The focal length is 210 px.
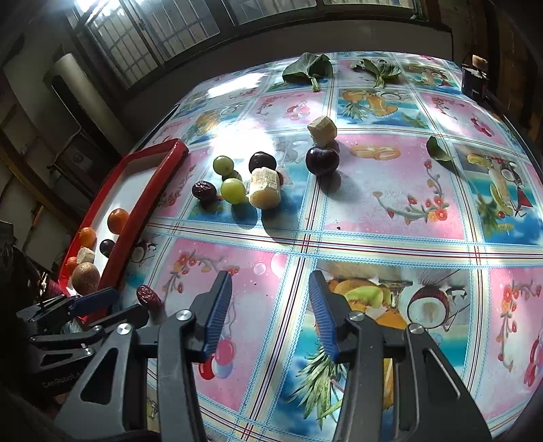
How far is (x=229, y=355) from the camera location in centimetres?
12.6

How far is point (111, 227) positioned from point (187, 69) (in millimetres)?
1475

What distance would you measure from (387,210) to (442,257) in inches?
2.32

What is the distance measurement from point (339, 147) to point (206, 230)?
0.162 metres

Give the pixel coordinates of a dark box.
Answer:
(473, 80)

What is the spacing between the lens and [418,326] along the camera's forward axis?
63 mm

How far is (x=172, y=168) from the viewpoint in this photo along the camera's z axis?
27.2 centimetres

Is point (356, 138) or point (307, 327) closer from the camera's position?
point (307, 327)

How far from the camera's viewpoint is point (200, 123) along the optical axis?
1.207 feet

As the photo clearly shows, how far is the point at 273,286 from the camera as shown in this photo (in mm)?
147

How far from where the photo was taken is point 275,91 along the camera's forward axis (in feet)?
1.137

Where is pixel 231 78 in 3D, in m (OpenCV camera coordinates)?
(-0.104, -0.399, 0.467)

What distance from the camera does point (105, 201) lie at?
327mm

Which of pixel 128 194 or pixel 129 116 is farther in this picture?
pixel 129 116

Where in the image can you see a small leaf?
[437, 150]

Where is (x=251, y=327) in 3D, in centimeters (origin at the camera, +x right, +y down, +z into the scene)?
(-1.2, 7.2, 13.4)

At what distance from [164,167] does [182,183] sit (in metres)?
0.037

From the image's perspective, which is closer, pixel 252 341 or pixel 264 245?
pixel 252 341

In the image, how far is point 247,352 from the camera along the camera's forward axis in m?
0.124
